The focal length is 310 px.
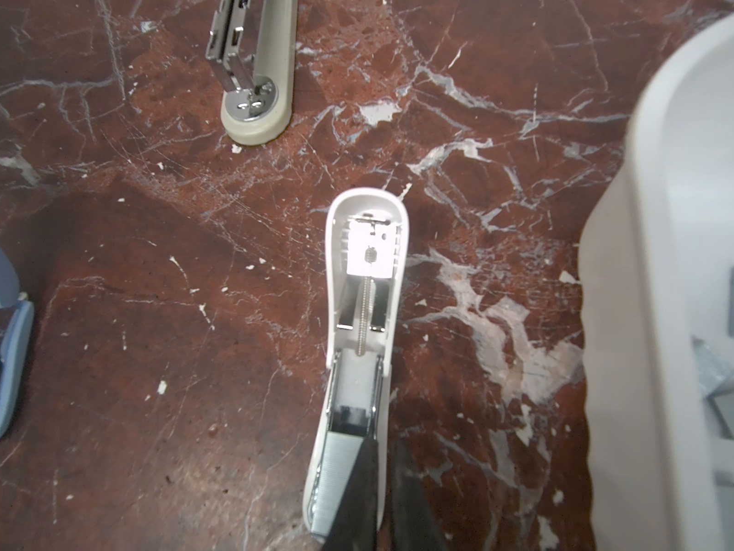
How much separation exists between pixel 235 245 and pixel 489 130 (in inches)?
5.33

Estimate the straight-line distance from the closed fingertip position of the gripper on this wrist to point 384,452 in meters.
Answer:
0.012

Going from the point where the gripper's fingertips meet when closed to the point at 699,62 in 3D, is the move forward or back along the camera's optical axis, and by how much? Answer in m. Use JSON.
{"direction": "back", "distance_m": 0.021}

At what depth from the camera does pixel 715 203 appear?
12.0 centimetres

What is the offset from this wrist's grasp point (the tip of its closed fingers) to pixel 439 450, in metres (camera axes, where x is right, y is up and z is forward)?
(0.024, -0.009, 0.019)

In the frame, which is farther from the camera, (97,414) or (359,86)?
(359,86)

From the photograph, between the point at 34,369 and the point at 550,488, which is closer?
the point at 550,488

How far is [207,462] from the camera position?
0.404 ft

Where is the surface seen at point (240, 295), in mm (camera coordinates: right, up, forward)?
(-57, -9, 143)

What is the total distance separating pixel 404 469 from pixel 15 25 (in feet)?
1.197

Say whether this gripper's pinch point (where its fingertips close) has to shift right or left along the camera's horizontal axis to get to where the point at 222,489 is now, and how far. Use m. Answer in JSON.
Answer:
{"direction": "left", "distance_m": 0.058}

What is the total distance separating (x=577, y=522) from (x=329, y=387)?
94 millimetres

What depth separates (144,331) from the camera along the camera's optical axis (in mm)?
144

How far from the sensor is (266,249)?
14.8 cm

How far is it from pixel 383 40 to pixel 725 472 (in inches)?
9.12

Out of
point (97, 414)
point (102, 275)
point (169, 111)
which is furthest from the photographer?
point (169, 111)

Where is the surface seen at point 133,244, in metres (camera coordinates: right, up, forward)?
(-0.116, 0.014, 0.159)

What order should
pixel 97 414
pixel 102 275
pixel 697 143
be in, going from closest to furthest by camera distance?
pixel 697 143
pixel 97 414
pixel 102 275

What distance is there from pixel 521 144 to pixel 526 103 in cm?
2.4

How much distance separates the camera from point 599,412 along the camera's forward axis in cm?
9.5

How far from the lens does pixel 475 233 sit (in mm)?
137

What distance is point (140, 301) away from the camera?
149 mm

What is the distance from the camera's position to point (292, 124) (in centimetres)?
16.9

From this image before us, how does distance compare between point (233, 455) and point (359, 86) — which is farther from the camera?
point (359, 86)

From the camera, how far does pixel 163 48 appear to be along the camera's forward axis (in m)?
0.202

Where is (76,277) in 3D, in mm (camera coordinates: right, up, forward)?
(-142, -1, 158)

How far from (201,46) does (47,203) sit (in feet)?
0.400
